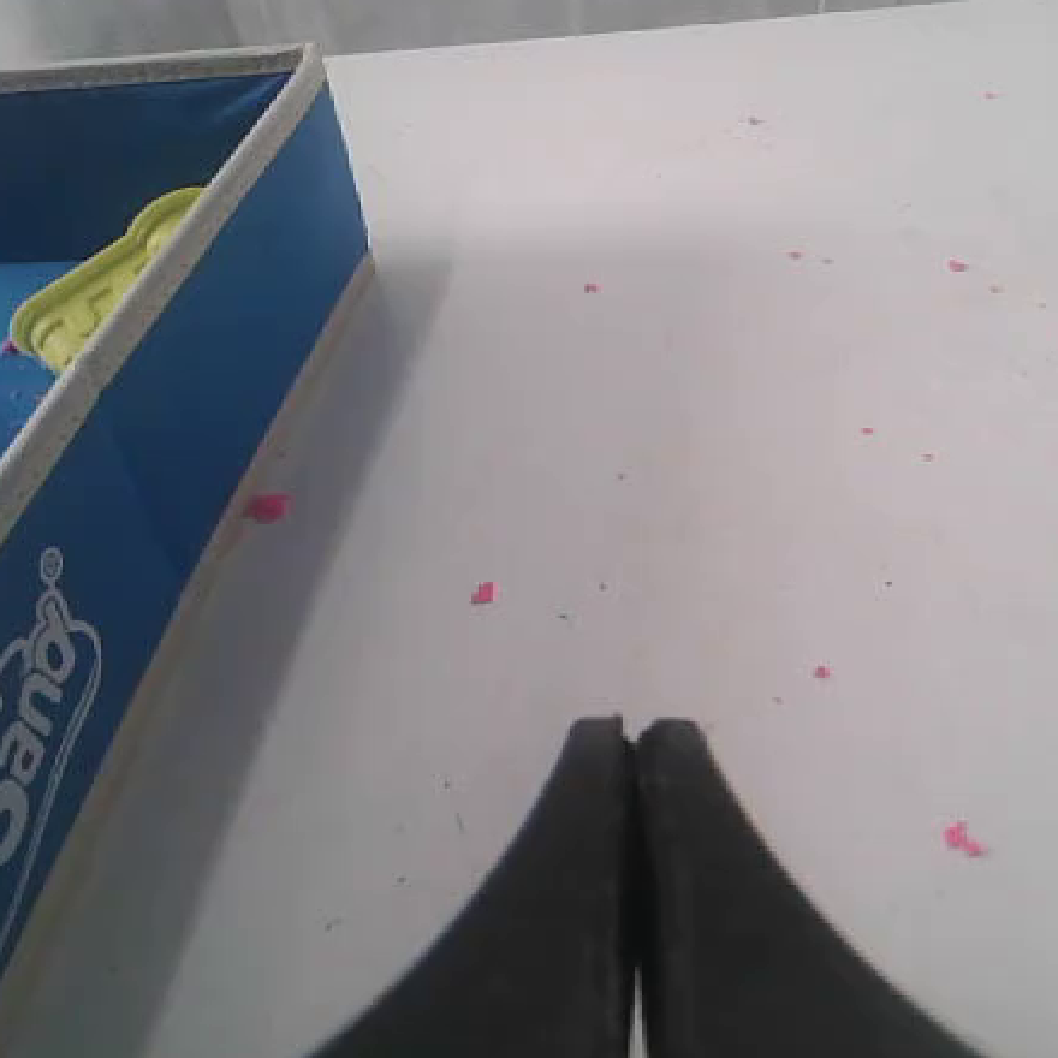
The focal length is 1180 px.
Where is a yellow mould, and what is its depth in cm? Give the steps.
Position in the image: (94, 284)
Opposite edges: (27, 355), (166, 193)
Span in the image = √((166 - 27)² + (355 - 193)²) = 213 px
Physical span ≈ 7.1 cm
Distance from the camera = focal length · physical span / span in the image = 1180 · 7.1 / 213 = 39.3 cm
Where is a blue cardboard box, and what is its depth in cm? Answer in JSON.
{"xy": [145, 530], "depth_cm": 27.9}
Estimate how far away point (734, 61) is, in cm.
58.3
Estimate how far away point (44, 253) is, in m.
0.453
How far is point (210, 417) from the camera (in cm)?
31.2
